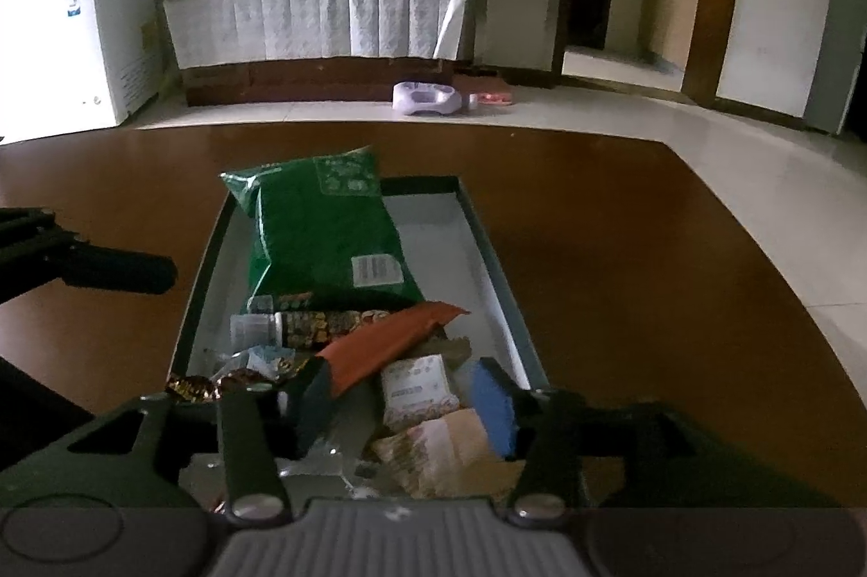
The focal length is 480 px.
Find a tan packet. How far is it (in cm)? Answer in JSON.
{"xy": [439, 447], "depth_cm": 17.6}
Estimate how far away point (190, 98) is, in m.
2.130
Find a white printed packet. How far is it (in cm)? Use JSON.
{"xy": [420, 389], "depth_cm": 20.9}
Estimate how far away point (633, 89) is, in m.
2.703
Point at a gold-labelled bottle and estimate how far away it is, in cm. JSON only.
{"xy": [311, 329], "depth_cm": 25.3}
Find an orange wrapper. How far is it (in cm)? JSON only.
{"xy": [388, 338], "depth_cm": 21.8}
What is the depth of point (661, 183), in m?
0.508
